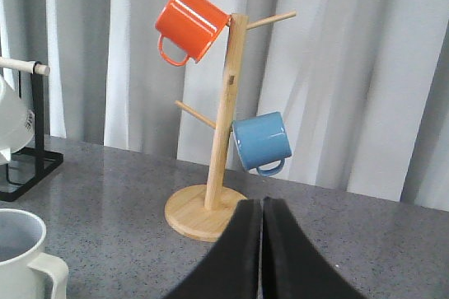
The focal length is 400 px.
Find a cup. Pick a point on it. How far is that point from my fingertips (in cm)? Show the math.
Where the fingertips would meet: pixel (270, 241), depth: about 11.7 cm
Cup: pixel (190, 21), depth: about 47.0 cm
Forward = object depth - fingertip depth = 47.0 - 11.7 = 35.3 cm
Right of the fingertips: about -8.3 cm
Down from the fingertips: about -15.8 cm
Straight-line distance = sqrt(forward^2 + right^2 + down^2) = sqrt(35.3^2 + (-8.3)^2 + (-15.8)^2) = 39.6 cm
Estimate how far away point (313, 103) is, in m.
0.680
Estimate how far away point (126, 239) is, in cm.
52.0
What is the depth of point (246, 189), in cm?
68.3
